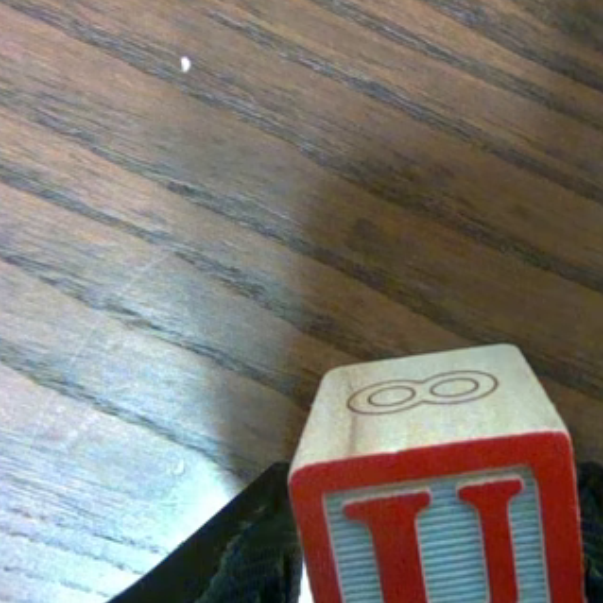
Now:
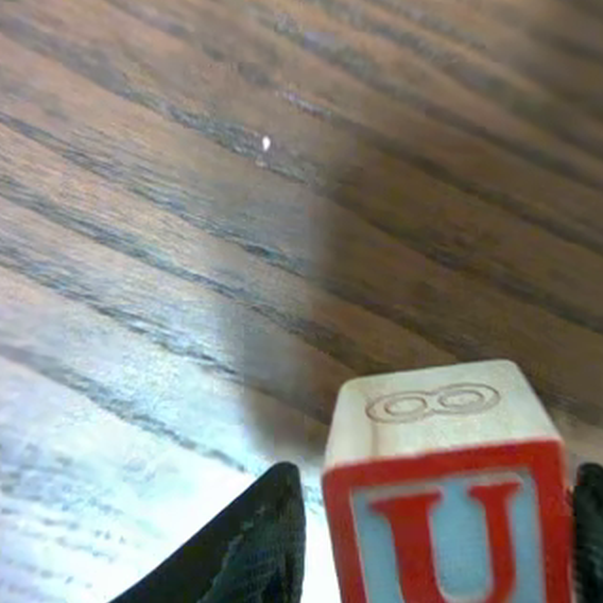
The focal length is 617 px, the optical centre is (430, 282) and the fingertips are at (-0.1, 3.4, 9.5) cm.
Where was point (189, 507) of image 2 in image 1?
[115, 480]
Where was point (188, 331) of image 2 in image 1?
[105, 282]
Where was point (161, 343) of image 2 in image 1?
[75, 295]
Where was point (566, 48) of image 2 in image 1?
out of view
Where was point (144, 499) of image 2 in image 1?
[64, 473]
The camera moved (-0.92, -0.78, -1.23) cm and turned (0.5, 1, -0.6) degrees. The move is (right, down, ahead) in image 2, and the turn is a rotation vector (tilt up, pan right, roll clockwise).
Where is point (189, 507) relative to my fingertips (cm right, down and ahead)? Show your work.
In image 1: (115, 480)
Lens distortion: small
Without the rotation = (115, 480) rotated by (-0.5, -1, 0.6) degrees = (98, 484)
Parallax in x = 98 - 189 = -91 px
Pixels from centre = 98 - 430 = -332 px
Depth = (focal length * move right - pixels from centre * move ahead) / parallax = (617 * (-0.92) - (-332) * (-1.23)) / (-91) = (-567.64 - 408.36) / (-91) = -976 / (-91) = 10.7 cm
Right of the camera = (x - centre x) * depth / focal length = (189 - 430) * 10.7 / 617 = -4.2 cm
Down from the camera = (y - centre y) * depth / focal length = (507 - 282) * 10.7 / 617 = 3.9 cm
Offset = (right, down, depth) - fingertips = (-4.2, 3.9, 10.7) - (-0.1, 3.4, 9.5) = (-4.1, 0.5, 1.2) cm
Would closing now pinch that exact spot? maybe
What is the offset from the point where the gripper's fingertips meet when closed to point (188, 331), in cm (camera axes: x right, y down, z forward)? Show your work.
In image 1: (105, 282)
Lens distortion: small
Without the rotation = (105, 282) rotated by (-0.5, -1, 0.6) degrees = (91, 284)
Parallax in x = 91 - 188 = -97 px
Pixels from centre = 91 - 430 = -339 px
Depth = (focal length * move right - pixels from centre * move ahead) / parallax = (617 * (-0.92) - (-339) * (-1.23)) / (-97) = (-567.64 - 416.97) / (-97) = -984.61 / (-97) = 10.2 cm
Right of the camera = (x - centre x) * depth / focal length = (188 - 430) * 10.2 / 617 = -4.0 cm
Down from the camera = (y - centre y) * depth / focal length = (331 - 282) * 10.2 / 617 = 0.8 cm
Offset = (right, down, depth) - fingertips = (-4.0, 0.8, 10.2) - (-0.1, 3.4, 9.5) = (-3.9, -2.6, 0.7) cm
Would closing now pinch that exact spot? no
